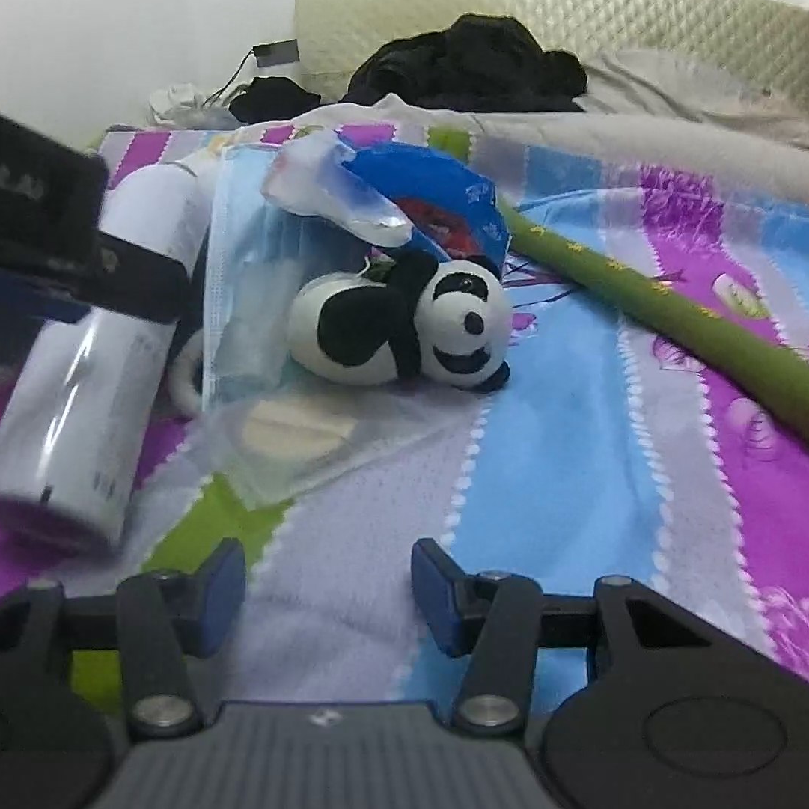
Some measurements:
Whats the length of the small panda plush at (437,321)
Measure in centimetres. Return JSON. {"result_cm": 10.4}
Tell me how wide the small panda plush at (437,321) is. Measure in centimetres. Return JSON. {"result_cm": 6.2}
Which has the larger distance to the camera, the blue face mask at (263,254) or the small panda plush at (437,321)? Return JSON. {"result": "blue face mask"}
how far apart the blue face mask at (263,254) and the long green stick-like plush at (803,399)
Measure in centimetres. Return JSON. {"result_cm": 30.7}
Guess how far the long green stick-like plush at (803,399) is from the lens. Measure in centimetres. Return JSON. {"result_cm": 19.9}
